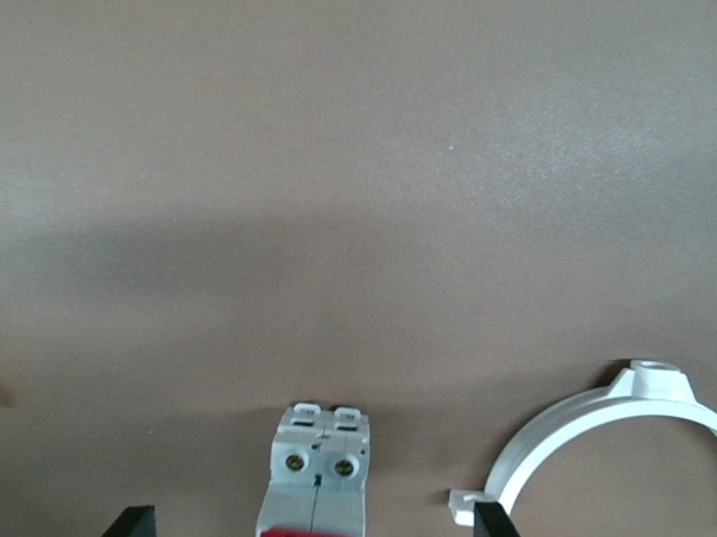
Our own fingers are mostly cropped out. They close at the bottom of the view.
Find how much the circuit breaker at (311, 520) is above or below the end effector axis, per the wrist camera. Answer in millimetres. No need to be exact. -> Down: 11mm
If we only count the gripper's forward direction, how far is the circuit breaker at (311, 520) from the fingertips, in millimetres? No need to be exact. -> 16mm
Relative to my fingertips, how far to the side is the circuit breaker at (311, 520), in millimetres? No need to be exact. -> Left: 2mm
